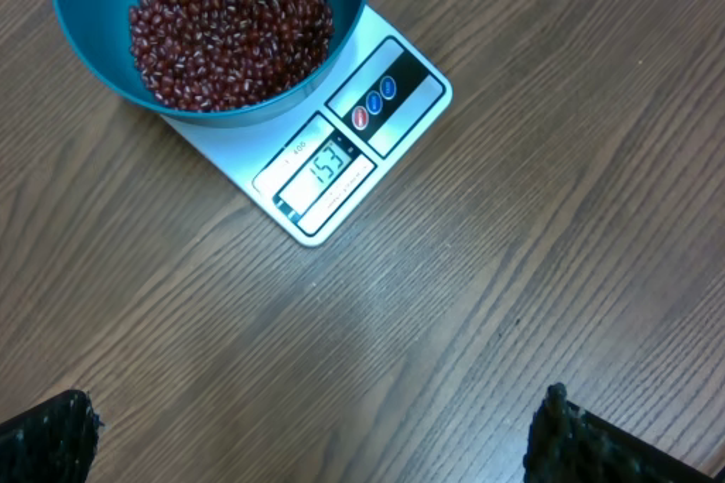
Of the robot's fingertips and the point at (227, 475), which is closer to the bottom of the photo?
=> the point at (227, 475)
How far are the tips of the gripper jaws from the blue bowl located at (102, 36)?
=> about 26.4 cm
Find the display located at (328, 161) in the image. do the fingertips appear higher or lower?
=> lower
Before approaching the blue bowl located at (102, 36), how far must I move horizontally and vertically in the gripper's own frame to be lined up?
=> left 12.6 cm, then up 7.0 cm
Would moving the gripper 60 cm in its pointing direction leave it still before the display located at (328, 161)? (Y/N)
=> N
